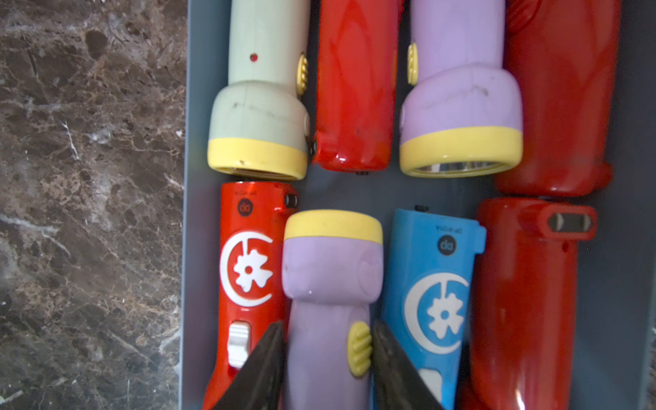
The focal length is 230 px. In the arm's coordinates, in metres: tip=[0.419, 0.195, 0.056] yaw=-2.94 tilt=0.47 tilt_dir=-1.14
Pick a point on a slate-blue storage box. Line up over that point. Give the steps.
Slate-blue storage box: at (193, 248)
Spot straight below the gripper: (327, 334)
Gap right in the picture ~ -0.061 m
Gap up in the picture ~ 0.031 m
Picture right, in the arm's axes = (cos(yaw), sin(yaw)) = (cos(-2.94), sin(-2.94)) = (-0.980, -0.200)
Picture up, in the arm's axes = (-sin(yaw), cos(yaw)) = (0.200, -0.980)
Move = gap right * picture right + gap up * picture up = -0.061 * (-0.980, -0.200) + 0.031 * (0.200, -0.980) = (0.066, -0.018) m
New position = tip + move = (0.419, 0.195) + (0.066, -0.018) = (0.485, 0.177) m
Distance to move = sqrt(0.066**2 + (-0.018)**2) = 0.068 m
Lined up before moving (within 0.02 m)? 0.068 >= 0.02, so no
